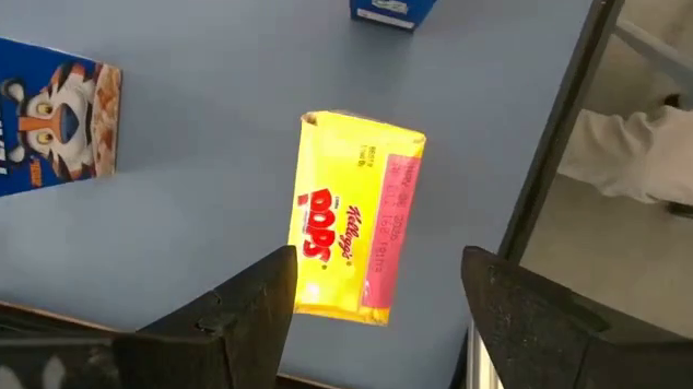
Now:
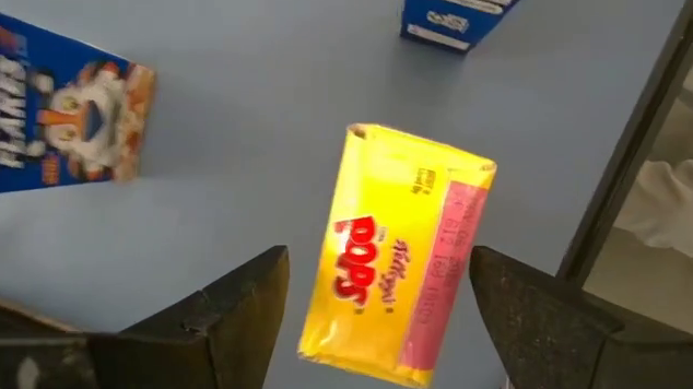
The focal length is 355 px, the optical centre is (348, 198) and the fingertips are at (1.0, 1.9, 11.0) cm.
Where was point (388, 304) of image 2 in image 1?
[347, 258]
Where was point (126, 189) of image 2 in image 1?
[107, 185]
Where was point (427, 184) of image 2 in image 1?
[370, 158]
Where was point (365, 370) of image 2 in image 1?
[334, 315]
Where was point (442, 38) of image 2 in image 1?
[389, 20]
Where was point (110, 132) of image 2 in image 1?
[87, 132]
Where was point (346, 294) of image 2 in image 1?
[313, 254]
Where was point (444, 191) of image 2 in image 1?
[384, 163]
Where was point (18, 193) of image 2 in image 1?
[8, 197]
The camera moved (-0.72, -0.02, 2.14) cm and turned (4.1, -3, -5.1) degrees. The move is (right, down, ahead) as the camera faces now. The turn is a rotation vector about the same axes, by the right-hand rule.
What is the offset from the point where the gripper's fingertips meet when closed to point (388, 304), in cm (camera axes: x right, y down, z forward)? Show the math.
In image 1: (347, 258)
Lens distortion: small
Corrected for the turn = (347, 258) rotated by (-4.1, 3, 5.1) degrees = (359, 285)
Disparity in x = 359 - 388 = -29 px
Pixels from centre = 359 - 348 = 11 px
Depth = (focal length * move right - pixels from centre * move ahead) / disparity = (355 * (-0.72) - 11 * 2.14) / (-29) = (-255.6 - 23.54) / (-29) = -279.14 / (-29) = 9.6 cm
Right of the camera = (x - centre x) * depth / focal length = (388 - 348) * 9.6 / 355 = 1.1 cm
Down from the camera = (y - centre y) * depth / focal length = (304 - 198) * 9.6 / 355 = 2.9 cm
Offset = (right, down, depth) - fingertips = (1.1, 2.9, 9.6) - (1.0, 1.9, 11.0) = (0.1, 1.0, -1.4) cm
If I closed now, would that point be between the fingertips? yes
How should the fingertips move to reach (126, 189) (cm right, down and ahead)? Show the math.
In image 1: (107, 185)
Lens distortion: small
Corrected for the turn = (107, 185) rotated by (-4.1, 3, 5.1) degrees = (135, 191)
Disparity in x = 135 - 126 = 9 px, too small to triangulate
Estimated depth ~ 23.1 cm
Right of the camera ~ -14.6 cm
Down from the camera ~ -0.6 cm
Offset = (right, down, depth) - fingertips = (-14.6, -0.6, 23.1) - (1.0, 1.9, 11.0) = (-15.6, -2.5, 12.1) cm
If I closed now, would that point be between the fingertips? no
